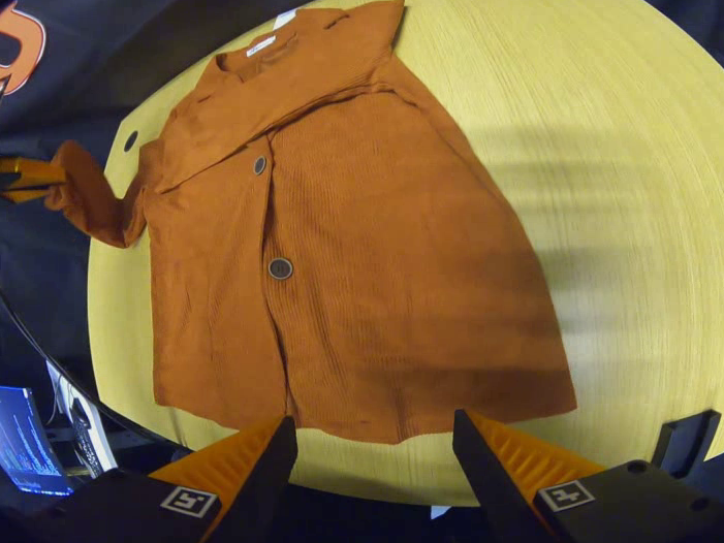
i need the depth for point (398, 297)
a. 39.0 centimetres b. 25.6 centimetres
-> b.
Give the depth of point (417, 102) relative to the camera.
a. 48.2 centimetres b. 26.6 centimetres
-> b.
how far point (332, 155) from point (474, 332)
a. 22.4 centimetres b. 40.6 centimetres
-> a.
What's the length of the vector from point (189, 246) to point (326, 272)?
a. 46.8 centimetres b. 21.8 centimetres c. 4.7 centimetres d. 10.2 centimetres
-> b.
